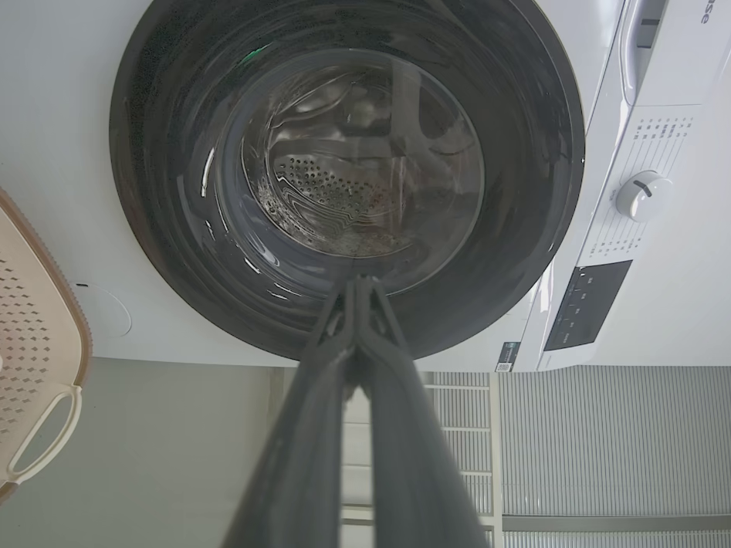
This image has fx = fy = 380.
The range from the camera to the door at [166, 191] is 41.9 cm.
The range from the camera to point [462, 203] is 44.7 cm.
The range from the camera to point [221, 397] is 124.3 cm.
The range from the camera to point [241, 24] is 32.6 cm.
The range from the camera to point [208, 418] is 115.7 cm.
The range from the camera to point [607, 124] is 38.7 cm.
